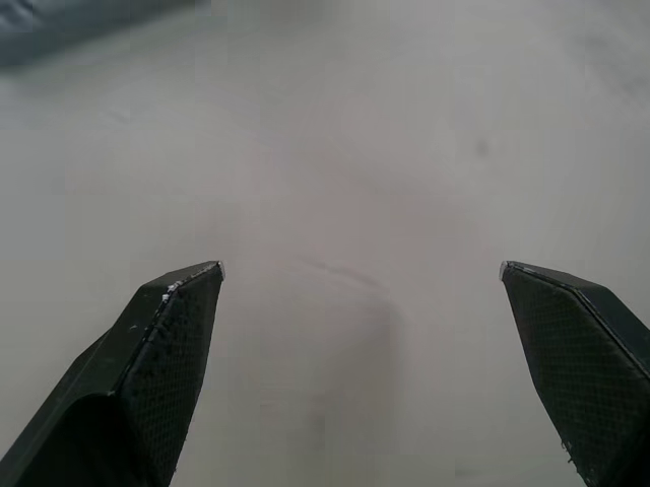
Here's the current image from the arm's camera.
Please report the distance between the lens and the point at (598, 384). Measure in meters. Use a full sentence.
Answer: The point at (598, 384) appears at a camera distance of 0.064 meters.
what is distance of the point at (382, 387) to the camera
Measure in meters. Use a full sentence.
Answer: The distance between the lens and the point at (382, 387) is 0.125 meters.
the camera and the point at (377, 372) more than 0.05 meters apart? Return a boolean.
Answer: true
What's the z-distance of the point at (632, 339) from the camera (meters)? Use a full sentence.
Answer: Along the camera's viewing axis, the point at (632, 339) is 0.061 meters out.
Distance of the point at (626, 398) from the lens (meters)? Use a full sentence.
Answer: Relative to the camera, the point at (626, 398) sits at a depth of 0.058 meters.
For this image, is the point at (163, 429) less than 0.05 meters away from the camera? Return a boolean.
Answer: false
What's the depth of the point at (598, 467) in this frame (meters)? Use a full sentence.
Answer: Looking through the camera, the point at (598, 467) is about 0.063 meters away.
